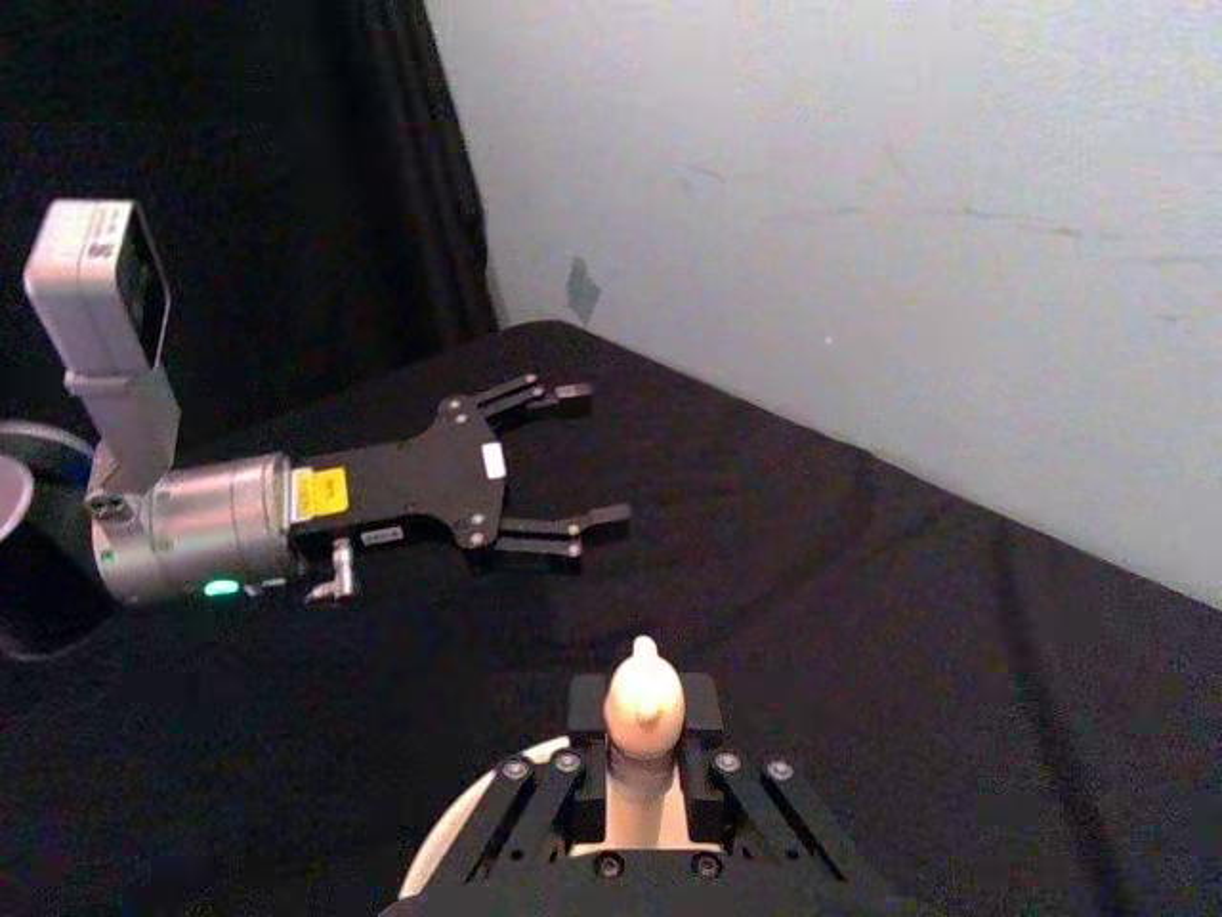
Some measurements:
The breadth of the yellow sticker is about 0.024 meters.
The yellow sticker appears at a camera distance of 0.335 meters.
